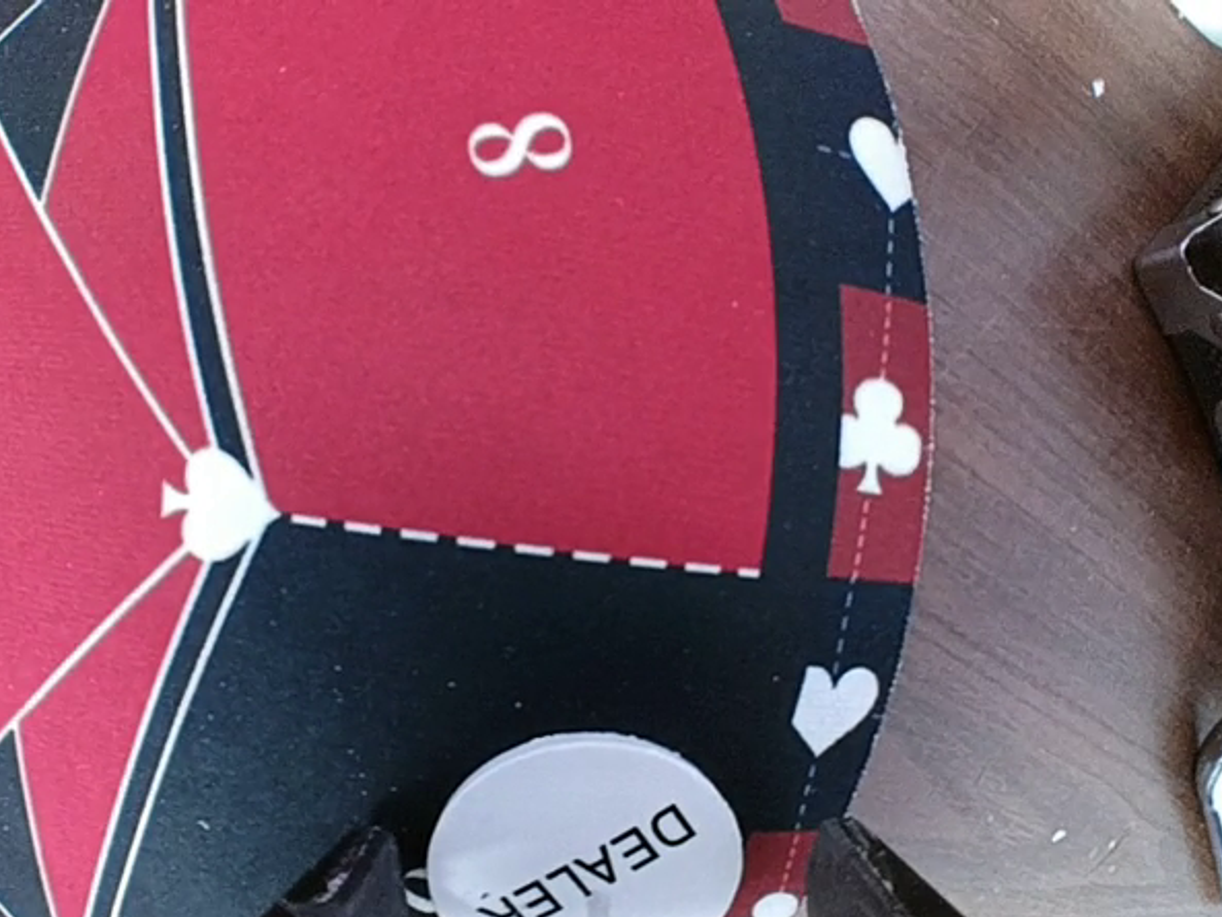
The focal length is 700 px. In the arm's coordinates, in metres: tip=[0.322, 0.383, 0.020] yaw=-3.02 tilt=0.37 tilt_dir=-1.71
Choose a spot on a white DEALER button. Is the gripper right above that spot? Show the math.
White DEALER button: pixel (588, 864)
Where the gripper would land: (605, 859)
Offset right in the image: about -0.002 m
Offset up in the image: about -0.001 m
Image right, in the arm's axes = (cos(yaw), sin(yaw)) = (cos(-3.02), sin(-3.02)) = (-0.993, -0.121)
Image up, in the arm's axes = (-sin(yaw), cos(yaw)) = (0.121, -0.993)
Move = offset right * image right + offset up * image up = -0.002 * (-0.993, -0.121) + (-0.001) * (0.121, -0.993) = (0.002, 0.001) m
New position = tip + move = (0.322, 0.383) + (0.002, 0.001) = (0.324, 0.384) m
Distance to move = sqrt(0.002^2 + 0.001^2) = 0.002 m
Lined up (within 0.02 m)? 0.002 < 0.02, so yes
